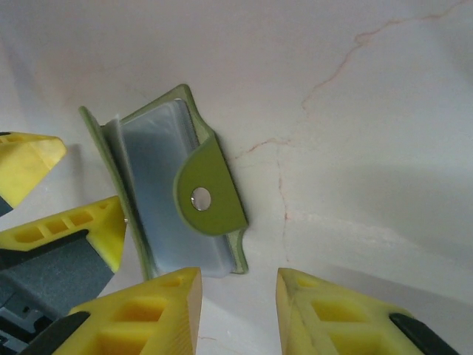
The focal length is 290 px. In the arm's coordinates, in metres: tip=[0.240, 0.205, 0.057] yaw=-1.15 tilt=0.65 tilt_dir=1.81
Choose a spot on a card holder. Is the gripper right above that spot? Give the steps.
Card holder: pixel (161, 154)
Going straight down, the gripper lands at: (301, 224)
Gap right in the image ≈ -0.076 m
Gap up in the image ≈ 0.022 m
Image right, in the arm's axes = (cos(yaw), sin(yaw)) = (cos(-1.15), sin(-1.15)) = (0.408, -0.913)
Image up, in the arm's axes = (-sin(yaw), cos(yaw)) = (0.913, 0.408)
Move = gap right · image right + gap up · image up = -0.076 · (0.408, -0.913) + 0.022 · (0.913, 0.408) = (-0.011, 0.078) m
Target = tip + move = (0.240, 0.205) + (-0.011, 0.078) = (0.229, 0.283) m
Distance to move = √((-0.011)² + 0.078²) = 0.079 m
Lined up (within 0.02 m)? 0.079 ≥ 0.02, so no
